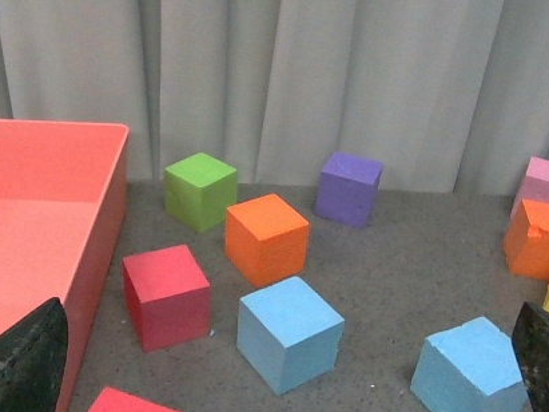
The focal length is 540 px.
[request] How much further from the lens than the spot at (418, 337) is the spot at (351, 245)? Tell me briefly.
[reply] Roughly 11.7 centimetres farther from the camera.
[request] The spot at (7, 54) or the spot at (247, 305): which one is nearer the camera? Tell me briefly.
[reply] the spot at (247, 305)
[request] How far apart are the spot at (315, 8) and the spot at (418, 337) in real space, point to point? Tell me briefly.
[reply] That's roughly 35.7 centimetres.
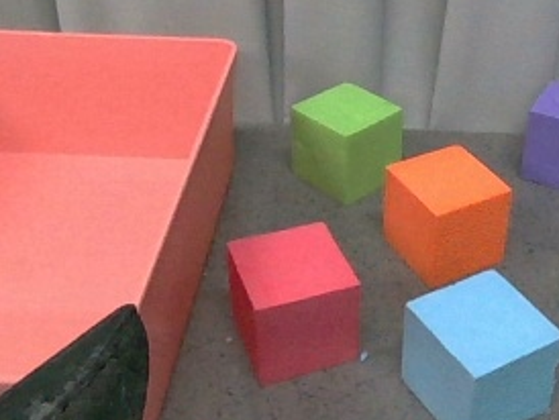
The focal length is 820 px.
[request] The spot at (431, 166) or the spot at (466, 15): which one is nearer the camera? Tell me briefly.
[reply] the spot at (431, 166)
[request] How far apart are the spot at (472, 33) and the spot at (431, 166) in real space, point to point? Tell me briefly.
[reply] That's roughly 15.7 centimetres.
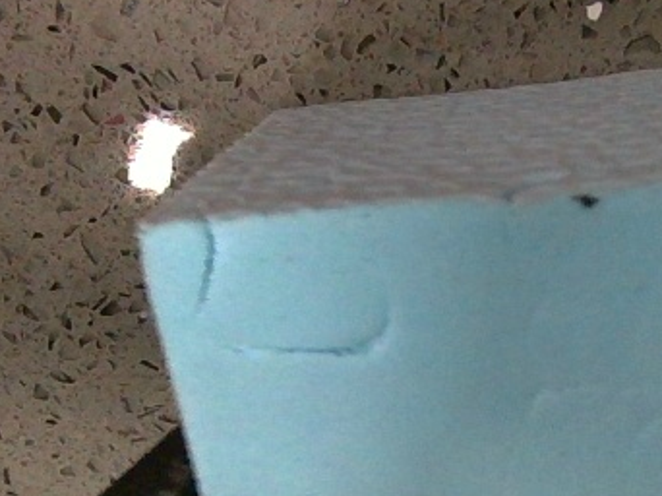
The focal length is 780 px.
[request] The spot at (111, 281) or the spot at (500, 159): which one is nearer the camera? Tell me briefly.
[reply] the spot at (500, 159)
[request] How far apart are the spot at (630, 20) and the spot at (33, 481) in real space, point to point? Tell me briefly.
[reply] That's roughly 11.7 centimetres.
